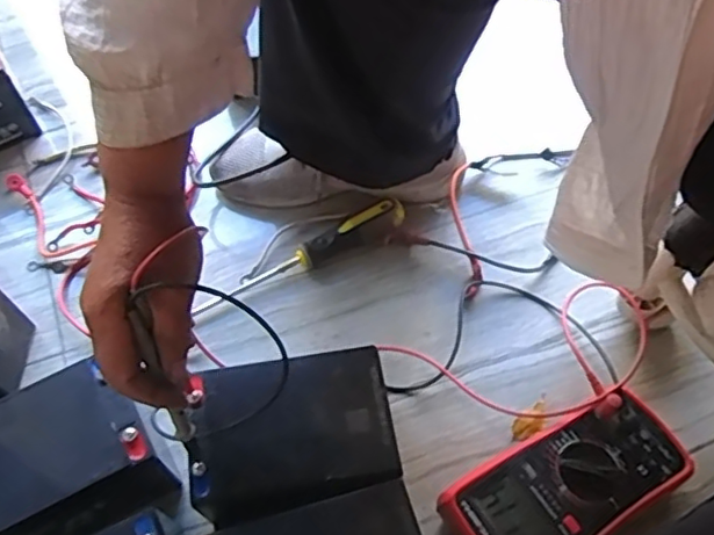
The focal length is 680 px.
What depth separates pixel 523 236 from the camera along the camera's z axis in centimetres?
70.6

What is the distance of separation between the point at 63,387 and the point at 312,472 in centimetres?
20.5

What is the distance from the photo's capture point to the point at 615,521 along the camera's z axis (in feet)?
1.731

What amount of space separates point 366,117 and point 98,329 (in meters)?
0.265

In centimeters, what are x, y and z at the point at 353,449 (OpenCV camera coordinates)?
(-0.3, 13.3, 49.0)

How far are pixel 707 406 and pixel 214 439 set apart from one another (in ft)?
1.435

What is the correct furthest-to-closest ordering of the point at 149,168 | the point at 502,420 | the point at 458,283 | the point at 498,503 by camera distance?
the point at 458,283, the point at 502,420, the point at 498,503, the point at 149,168

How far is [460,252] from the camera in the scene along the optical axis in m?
0.685

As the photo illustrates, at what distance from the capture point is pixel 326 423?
0.498 meters

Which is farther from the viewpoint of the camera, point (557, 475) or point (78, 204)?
point (78, 204)

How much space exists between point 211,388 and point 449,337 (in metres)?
0.240

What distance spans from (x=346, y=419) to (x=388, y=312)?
0.596 ft

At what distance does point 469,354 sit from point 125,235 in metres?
0.361

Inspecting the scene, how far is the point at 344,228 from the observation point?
0.675 metres

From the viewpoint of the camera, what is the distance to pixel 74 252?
679mm

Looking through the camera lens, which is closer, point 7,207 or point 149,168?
point 149,168

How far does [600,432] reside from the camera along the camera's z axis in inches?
22.32

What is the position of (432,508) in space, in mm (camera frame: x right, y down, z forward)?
(62, 202, 567)

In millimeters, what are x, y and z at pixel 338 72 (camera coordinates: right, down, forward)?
(-15, -140, 500)

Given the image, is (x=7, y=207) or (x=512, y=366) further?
(x=7, y=207)

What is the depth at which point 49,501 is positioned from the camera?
0.460m

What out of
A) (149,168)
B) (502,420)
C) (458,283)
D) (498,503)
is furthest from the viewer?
(458,283)

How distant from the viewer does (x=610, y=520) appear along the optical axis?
0.527m
